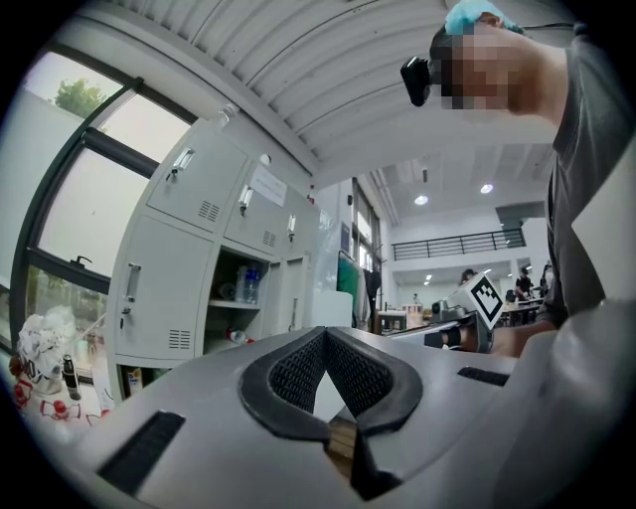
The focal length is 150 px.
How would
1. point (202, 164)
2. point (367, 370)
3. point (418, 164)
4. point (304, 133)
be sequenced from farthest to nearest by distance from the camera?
1. point (418, 164)
2. point (304, 133)
3. point (202, 164)
4. point (367, 370)

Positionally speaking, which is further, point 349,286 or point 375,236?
point 375,236

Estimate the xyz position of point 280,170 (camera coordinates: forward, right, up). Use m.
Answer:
(1.405, -0.429, 0.873)

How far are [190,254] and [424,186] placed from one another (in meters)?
5.902

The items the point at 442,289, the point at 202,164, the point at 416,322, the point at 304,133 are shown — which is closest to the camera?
the point at 202,164

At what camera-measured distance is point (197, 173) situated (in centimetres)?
42.6

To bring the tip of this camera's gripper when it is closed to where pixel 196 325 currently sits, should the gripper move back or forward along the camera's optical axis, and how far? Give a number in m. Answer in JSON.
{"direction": "forward", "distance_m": 0.280}

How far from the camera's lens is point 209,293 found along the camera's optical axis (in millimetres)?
447

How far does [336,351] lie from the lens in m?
0.091

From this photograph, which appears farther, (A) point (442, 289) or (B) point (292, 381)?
(A) point (442, 289)

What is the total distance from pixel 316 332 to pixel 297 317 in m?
0.414

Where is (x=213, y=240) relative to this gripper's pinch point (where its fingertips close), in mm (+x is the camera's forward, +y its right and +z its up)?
(369, -407, 108)

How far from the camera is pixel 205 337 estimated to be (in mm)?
585

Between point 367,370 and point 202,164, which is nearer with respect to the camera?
point 367,370

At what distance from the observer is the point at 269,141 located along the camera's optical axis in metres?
1.298

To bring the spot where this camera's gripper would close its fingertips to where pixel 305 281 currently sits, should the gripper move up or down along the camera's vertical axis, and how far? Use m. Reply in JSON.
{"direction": "down", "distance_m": 0.040}

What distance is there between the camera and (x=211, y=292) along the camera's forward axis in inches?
28.35

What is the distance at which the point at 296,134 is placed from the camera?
1442 mm

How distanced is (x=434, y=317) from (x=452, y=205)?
6.799 meters

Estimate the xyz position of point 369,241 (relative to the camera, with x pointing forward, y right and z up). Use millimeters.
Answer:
(4408, 1409, 420)

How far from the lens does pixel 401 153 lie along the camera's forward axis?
1229 millimetres

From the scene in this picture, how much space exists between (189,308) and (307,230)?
0.736m

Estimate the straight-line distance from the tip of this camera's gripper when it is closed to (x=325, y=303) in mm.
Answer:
876

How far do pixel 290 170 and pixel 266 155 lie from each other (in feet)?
2.854

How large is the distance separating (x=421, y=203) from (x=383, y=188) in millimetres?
1767

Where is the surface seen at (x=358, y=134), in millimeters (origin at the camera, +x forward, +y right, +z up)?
(1401, 402, 1351)

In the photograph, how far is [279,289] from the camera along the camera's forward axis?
58.0 cm
